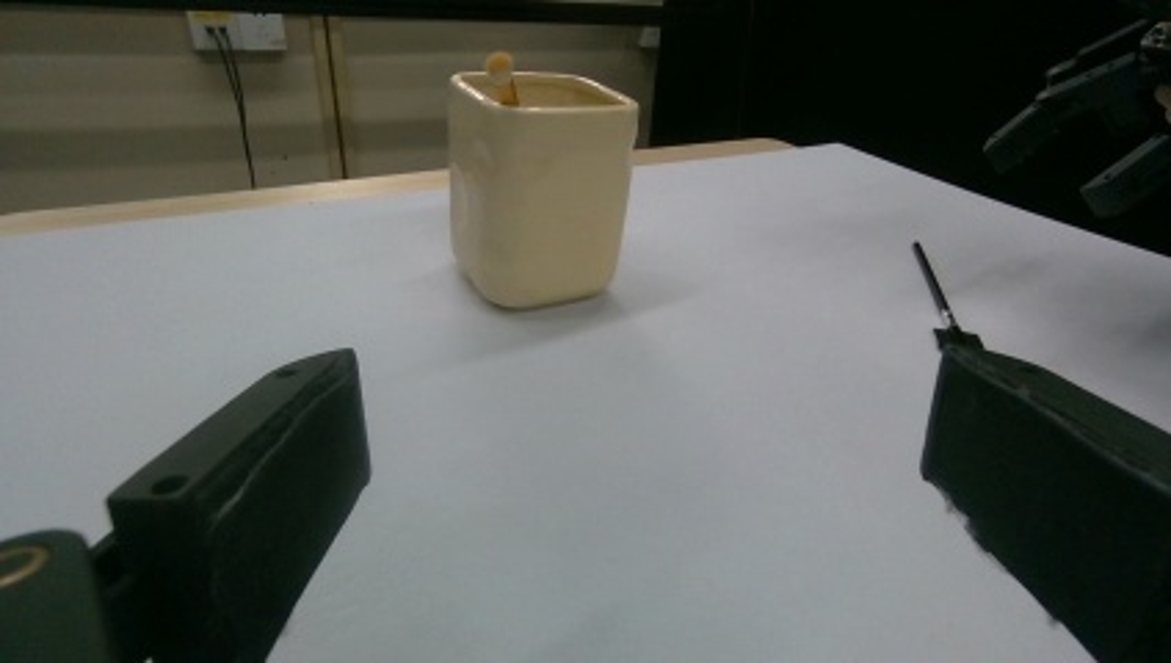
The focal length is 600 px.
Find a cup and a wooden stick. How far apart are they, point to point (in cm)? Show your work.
Cup: at (542, 189), depth: about 29.1 cm
Wooden stick: at (504, 75), depth: about 25.5 cm
Gap in the image plane: about 4.3 cm
Depth gap = 29.1 - 25.5 = 3.6 cm
Straight-line distance = sqrt(gap in the image plane^2 + depth gap^2) = sqrt(4.3^2 + 3.6^2) = 5.6 cm
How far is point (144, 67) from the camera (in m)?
1.132
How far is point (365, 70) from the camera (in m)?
1.384
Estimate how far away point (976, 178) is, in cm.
106.2
